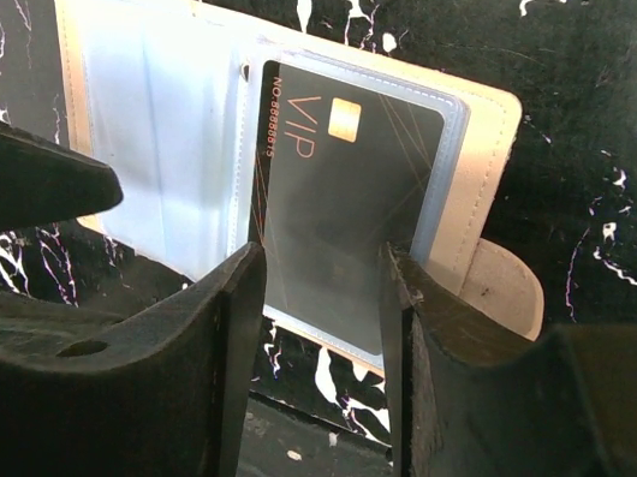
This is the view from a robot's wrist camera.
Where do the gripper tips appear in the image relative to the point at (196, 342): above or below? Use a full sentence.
In the image, the gripper tips are above the point at (196, 342).
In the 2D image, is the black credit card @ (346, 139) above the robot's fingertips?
Yes.
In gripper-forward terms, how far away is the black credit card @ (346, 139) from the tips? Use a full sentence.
The forward distance from the fingertips along the approach axis to the black credit card is 24 mm.
